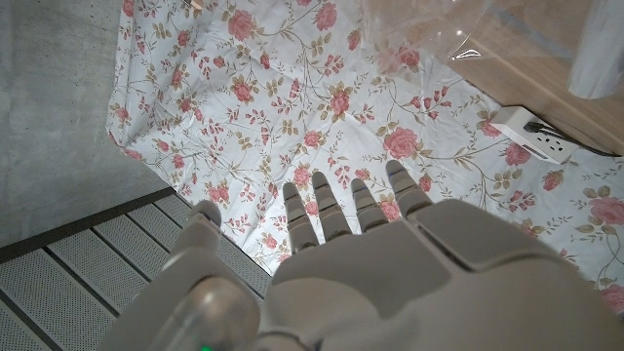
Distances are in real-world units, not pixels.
The point at (85, 220) lies at a distance from the point at (172, 245) of about 48.9 cm.
In this image, the depth of the point at (172, 245) is roughly 152.0 cm.
In camera coordinates, the point at (200, 24) has a depth of 72.9 cm.
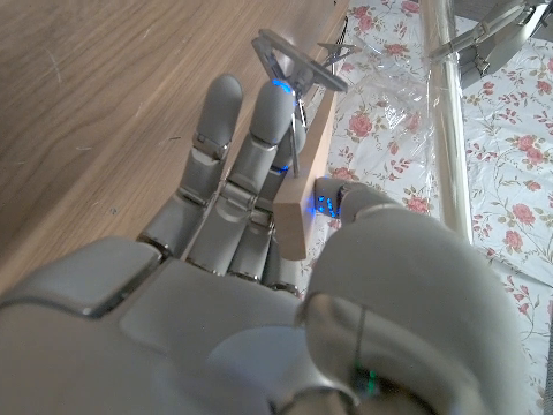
The point at (361, 106) lies at a distance from the point at (546, 287) of about 73.1 cm.
In this image, the depth of the point at (480, 70) is roughly 47.5 cm.
In camera coordinates, the point at (546, 287) has a depth of 74.1 cm.
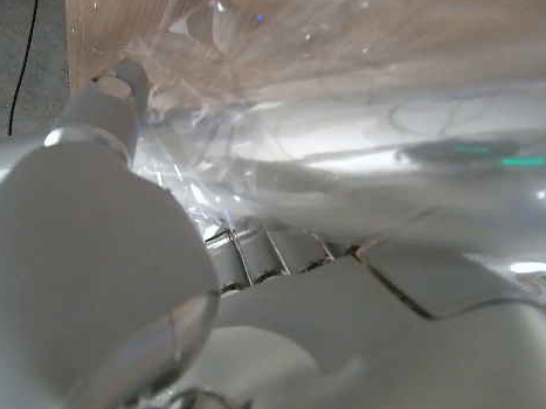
The point at (46, 35) lies at a distance from the point at (83, 12) of about 65.1 cm.
In this image, the depth of the point at (5, 37) is roughly 63.9 cm.
In camera coordinates, the point at (16, 122) has a depth of 64.9 cm.
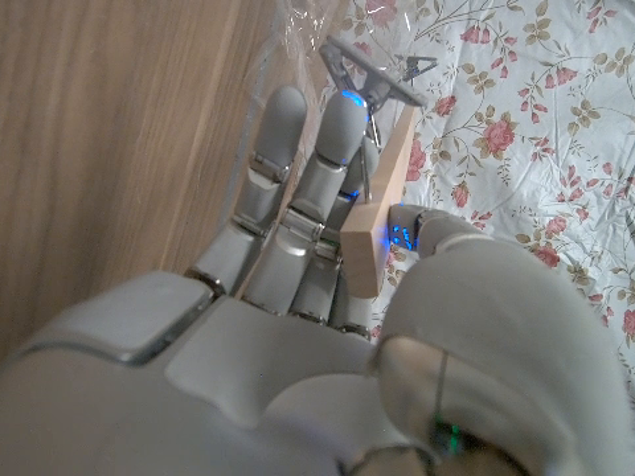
The point at (46, 304) lies at a distance from the point at (625, 188) of about 84.5 cm.
In this image, the depth of the point at (69, 168) is roughly 17.5 cm.
In camera coordinates, the point at (431, 29) has a depth of 58.3 cm.
